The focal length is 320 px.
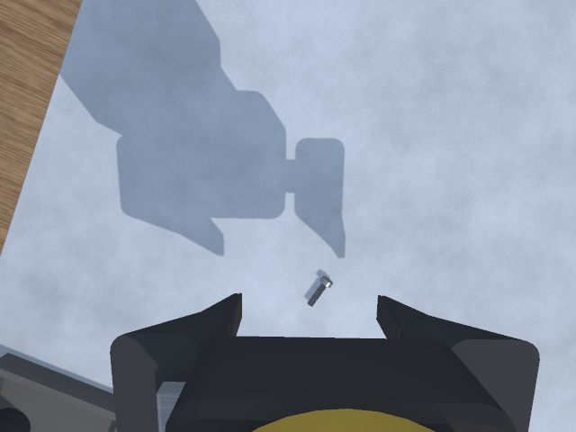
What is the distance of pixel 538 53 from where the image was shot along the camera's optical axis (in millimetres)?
167

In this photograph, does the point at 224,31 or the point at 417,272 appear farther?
the point at 417,272

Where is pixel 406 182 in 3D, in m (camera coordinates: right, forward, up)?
(0.067, 0.180, 0.019)

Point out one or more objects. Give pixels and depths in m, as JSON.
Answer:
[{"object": "bolt", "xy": [320, 290], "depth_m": 0.186}]

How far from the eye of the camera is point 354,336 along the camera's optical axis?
0.645ft

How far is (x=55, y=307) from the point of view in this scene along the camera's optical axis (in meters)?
0.20

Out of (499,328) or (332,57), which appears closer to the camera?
(332,57)

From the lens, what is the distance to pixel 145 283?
0.632ft

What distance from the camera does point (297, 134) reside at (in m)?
0.18

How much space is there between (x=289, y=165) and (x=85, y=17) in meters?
0.13

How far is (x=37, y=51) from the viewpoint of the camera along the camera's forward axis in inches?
33.39

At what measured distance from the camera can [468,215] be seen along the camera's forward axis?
0.18m

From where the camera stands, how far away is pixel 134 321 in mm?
197

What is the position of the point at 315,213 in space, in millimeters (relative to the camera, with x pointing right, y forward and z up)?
(16, 184, 1)

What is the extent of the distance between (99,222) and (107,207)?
1.1 cm

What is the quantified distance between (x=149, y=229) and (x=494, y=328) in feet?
0.71

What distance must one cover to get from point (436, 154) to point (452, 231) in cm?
4.6
